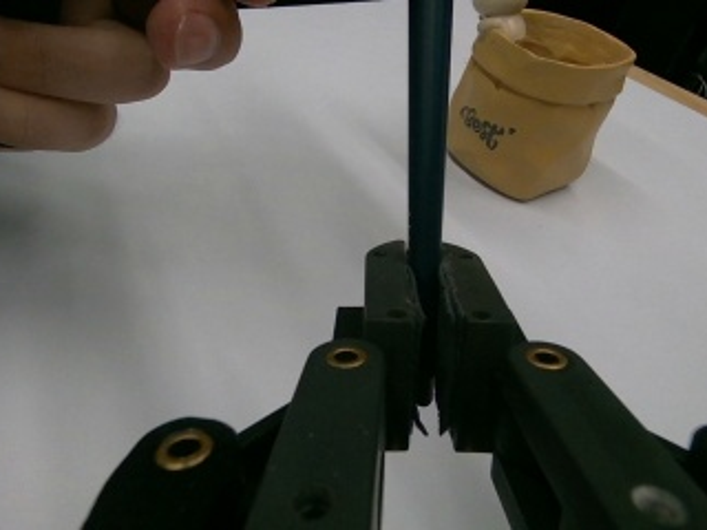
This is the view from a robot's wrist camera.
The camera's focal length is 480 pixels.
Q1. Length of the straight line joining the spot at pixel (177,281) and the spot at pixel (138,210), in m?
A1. 0.053 meters.

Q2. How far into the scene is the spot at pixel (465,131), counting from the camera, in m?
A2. 0.263 meters.

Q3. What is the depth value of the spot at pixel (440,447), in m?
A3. 0.156 meters.

